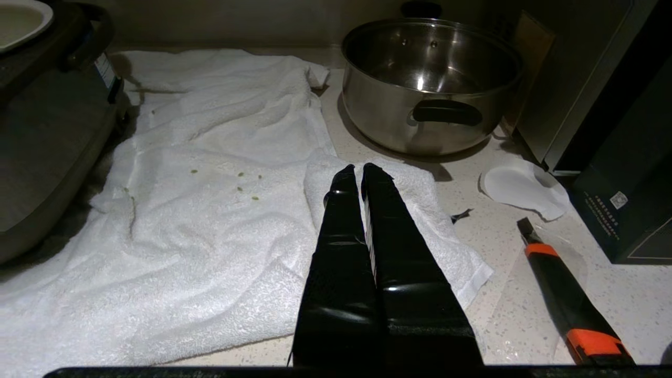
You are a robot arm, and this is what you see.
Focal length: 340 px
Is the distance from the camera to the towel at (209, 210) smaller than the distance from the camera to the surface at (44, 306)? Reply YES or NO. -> NO
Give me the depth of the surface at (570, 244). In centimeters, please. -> The surface at (570, 244) has a depth from the camera of 37.8 cm.
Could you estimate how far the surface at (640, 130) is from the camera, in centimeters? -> From where the picture was taken, the surface at (640, 130) is about 33.9 cm away.
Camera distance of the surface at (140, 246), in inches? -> The depth of the surface at (140, 246) is 13.8 in.
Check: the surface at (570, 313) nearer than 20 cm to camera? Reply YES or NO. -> NO
